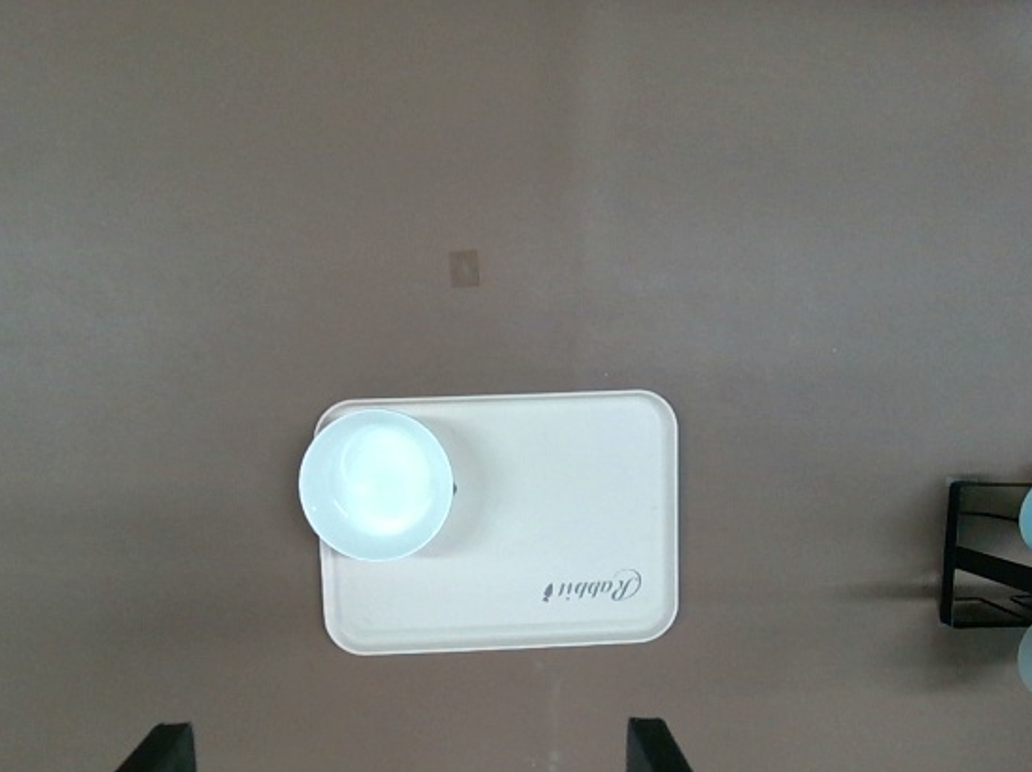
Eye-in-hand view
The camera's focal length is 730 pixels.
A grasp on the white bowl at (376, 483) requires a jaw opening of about 120 millimetres.
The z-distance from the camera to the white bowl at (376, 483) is 598 millimetres.
